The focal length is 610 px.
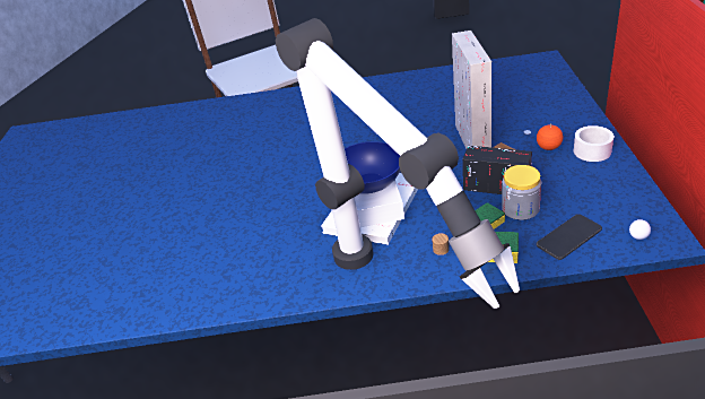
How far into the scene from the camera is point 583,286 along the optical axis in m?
2.204

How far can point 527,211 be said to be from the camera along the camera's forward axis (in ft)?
4.475

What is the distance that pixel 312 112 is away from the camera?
113.3cm

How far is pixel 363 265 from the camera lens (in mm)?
1333

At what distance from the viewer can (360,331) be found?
7.212ft

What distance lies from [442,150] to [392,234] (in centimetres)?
45.2

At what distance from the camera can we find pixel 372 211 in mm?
1392

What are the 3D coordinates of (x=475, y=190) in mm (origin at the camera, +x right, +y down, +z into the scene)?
(304, -23, 1492)

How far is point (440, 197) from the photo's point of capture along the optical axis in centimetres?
98.9

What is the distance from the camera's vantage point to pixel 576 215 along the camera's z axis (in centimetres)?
135.9

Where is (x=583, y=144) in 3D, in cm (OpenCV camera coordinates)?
(58.5, -14.1, 150.8)

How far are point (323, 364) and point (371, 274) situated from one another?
35.43 inches

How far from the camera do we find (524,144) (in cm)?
162.7

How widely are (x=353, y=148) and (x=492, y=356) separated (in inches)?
38.17

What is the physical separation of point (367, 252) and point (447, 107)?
0.689 metres

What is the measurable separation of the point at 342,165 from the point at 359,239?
19.6 centimetres

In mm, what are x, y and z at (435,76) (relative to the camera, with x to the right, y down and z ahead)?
(275, -405, 2006)
